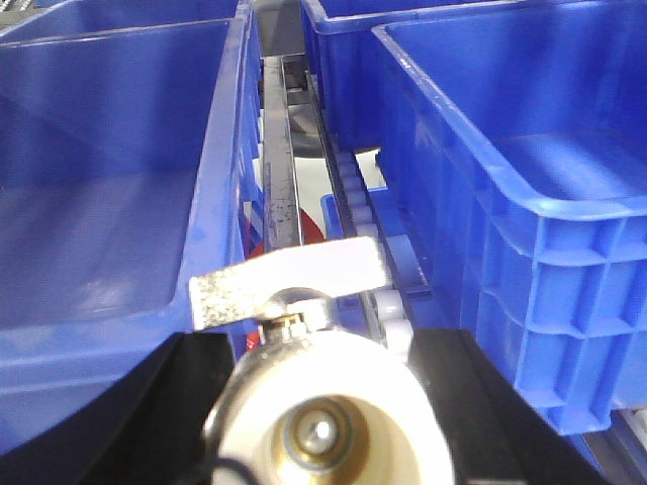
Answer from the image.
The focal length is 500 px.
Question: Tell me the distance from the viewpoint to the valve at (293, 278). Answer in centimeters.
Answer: That's 11.0 centimeters.

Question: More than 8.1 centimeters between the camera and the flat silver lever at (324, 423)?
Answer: yes

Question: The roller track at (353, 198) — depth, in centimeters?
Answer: 57.2 centimeters or so.

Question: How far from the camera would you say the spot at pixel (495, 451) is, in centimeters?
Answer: 7.5 centimeters.

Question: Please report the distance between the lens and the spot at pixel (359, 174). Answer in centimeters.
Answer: It's about 61.6 centimeters away.

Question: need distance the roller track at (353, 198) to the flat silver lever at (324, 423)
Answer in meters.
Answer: I'd say 0.474 meters.

